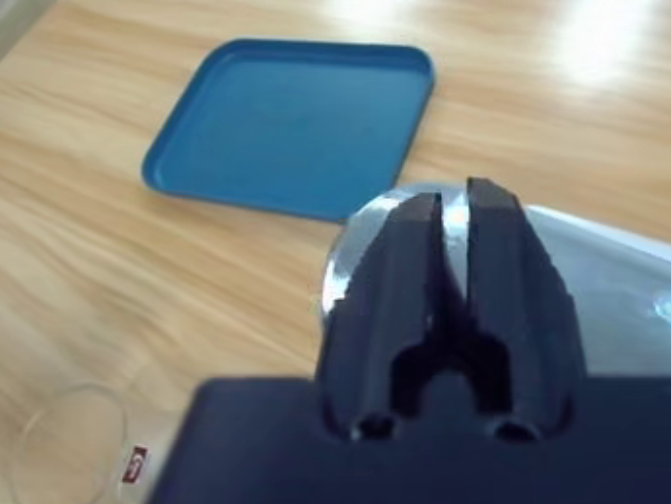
**Question:** Say the depth of the spot at (x=292, y=292).
**Answer:** 420 mm

**Question:** Tell me how far into the scene the spot at (x=177, y=108) sits, measured from the camera.
**Answer:** 551 mm

**Question:** Report the depth difference of the spot at (x=211, y=144) with respect to the spot at (x=572, y=209).
**Answer:** 163 mm

**Question:** Depth reading at the spot at (x=193, y=72)?
**Answer:** 579 mm

**Question:** Which is the more distant of the spot at (x=84, y=364) and the spot at (x=506, y=310)?
**Answer:** the spot at (x=84, y=364)

**Question:** What's the length of the vector from the spot at (x=572, y=209) to the spot at (x=177, y=108)?
**Answer:** 364 mm

